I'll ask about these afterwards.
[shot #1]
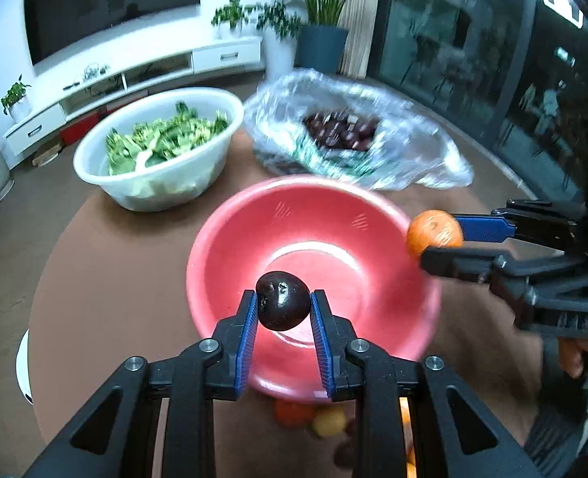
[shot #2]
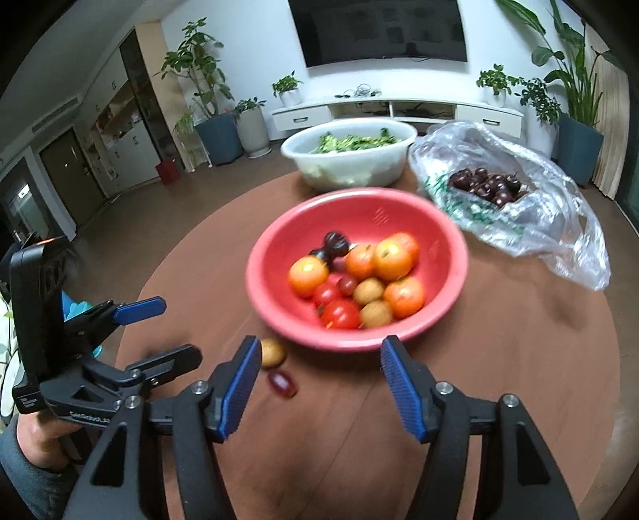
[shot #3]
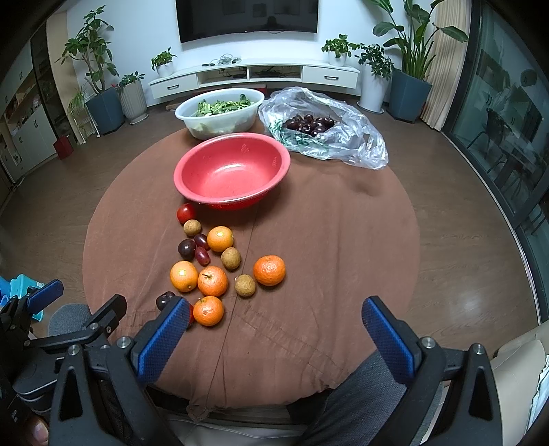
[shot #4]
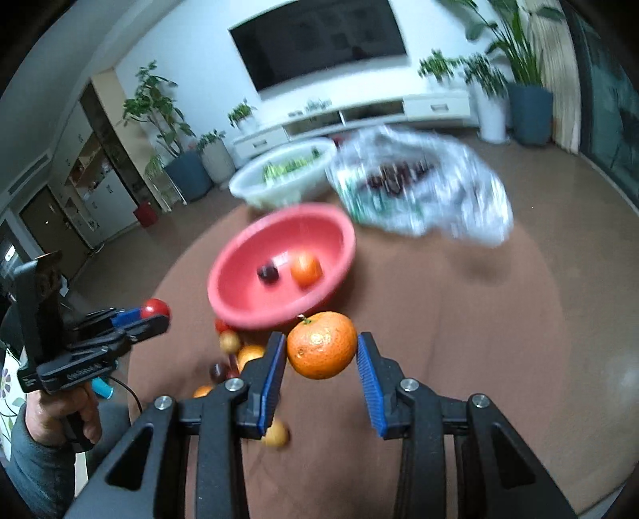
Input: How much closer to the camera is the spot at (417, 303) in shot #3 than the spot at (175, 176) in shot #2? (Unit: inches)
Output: 69.0 inches
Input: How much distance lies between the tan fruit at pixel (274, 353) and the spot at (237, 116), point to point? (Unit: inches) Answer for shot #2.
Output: 90.0 inches
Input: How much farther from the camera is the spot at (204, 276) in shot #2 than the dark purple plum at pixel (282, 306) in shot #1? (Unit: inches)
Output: 7.9 inches
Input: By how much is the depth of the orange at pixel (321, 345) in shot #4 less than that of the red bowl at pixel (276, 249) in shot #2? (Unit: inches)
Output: 5.4 inches
